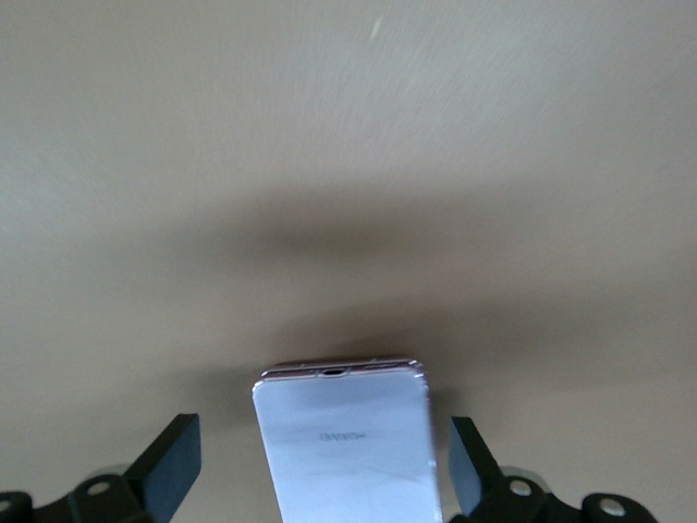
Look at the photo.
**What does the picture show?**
A pale phone lies on a plain, slightly shiny greyish surface between two dark gripper fingers.

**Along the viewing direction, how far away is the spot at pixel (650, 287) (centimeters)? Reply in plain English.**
The camera is 17 centimeters from the spot at pixel (650, 287).

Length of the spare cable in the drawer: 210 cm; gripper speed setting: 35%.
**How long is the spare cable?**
210 cm

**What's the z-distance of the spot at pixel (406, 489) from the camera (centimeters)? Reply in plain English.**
Around 19 centimeters.

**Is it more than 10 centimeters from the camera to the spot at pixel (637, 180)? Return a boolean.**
true

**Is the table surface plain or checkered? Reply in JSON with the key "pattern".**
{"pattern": "plain"}

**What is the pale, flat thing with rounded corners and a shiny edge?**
It looks like a smartphone lying flat.

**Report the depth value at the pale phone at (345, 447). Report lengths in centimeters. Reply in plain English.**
The pale phone at (345, 447) sits about 18 centimeters away.

